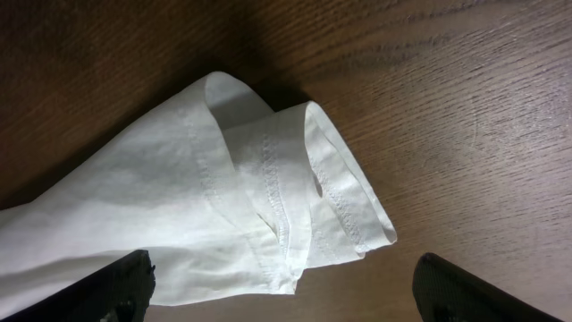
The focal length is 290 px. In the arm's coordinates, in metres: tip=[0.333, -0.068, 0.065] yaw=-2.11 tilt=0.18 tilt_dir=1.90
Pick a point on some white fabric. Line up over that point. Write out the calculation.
White fabric: at (225, 187)
Spot straight below the gripper: (295, 180)
Gap right in the picture ~ -0.038 m
Gap up in the picture ~ -0.013 m
Picture right, in the arm's axes = (cos(yaw), sin(yaw)) = (cos(-2.11), sin(-2.11)) = (-0.513, -0.858)
Picture up, in the arm's axes = (-sin(yaw), cos(yaw)) = (0.858, -0.513)
Move = gap right * picture right + gap up * picture up = -0.038 * (-0.513, -0.858) + (-0.013) * (0.858, -0.513) = (0.008, 0.039) m
Goal = tip + move = (0.333, -0.068) + (0.008, 0.039) = (0.341, -0.029) m
Length of the move = sqrt(0.008**2 + 0.039**2) = 0.040 m
Already lined up (within 0.02 m)? 0.040 >= 0.02, so no
